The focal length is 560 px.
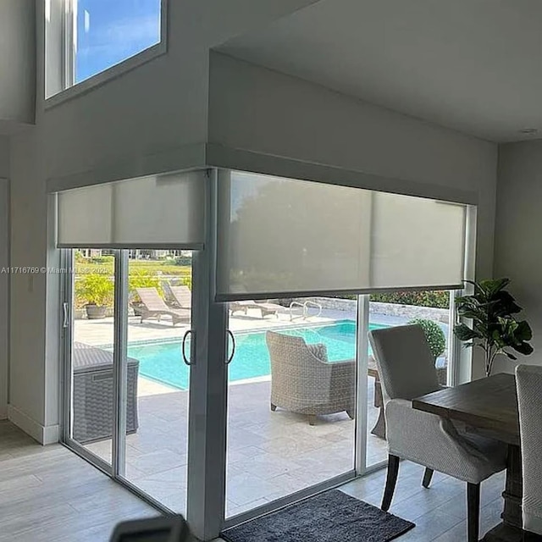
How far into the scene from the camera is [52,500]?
10.7 ft

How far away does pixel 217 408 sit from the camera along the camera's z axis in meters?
2.81

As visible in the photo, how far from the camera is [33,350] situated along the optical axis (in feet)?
14.2

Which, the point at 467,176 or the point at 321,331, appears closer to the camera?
the point at 321,331

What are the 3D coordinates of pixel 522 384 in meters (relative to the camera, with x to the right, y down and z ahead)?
(0.99, 0.45, 2.21)

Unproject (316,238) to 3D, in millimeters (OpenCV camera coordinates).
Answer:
(253, -182, 3129)

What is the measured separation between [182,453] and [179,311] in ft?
2.55

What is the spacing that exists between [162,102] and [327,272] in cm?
128

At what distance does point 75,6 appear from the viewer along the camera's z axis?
162 inches

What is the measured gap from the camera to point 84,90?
3.61 m

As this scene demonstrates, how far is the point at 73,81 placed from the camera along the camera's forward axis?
4.12 m

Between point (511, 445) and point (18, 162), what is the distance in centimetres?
415

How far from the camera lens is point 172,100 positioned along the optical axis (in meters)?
2.84

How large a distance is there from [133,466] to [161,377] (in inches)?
26.6

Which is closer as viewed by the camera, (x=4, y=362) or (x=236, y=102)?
(x=236, y=102)

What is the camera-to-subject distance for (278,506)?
10.5 ft

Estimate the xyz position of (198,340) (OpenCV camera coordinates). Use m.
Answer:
(-0.36, 0.35, 2.80)

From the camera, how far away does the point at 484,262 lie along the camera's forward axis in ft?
14.6

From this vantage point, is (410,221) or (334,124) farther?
(410,221)

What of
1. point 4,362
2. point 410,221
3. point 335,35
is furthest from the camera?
point 4,362

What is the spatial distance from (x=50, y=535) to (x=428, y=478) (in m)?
2.22

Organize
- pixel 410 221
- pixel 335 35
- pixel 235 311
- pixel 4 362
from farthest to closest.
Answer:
pixel 4 362, pixel 410 221, pixel 235 311, pixel 335 35

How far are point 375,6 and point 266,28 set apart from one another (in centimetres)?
48
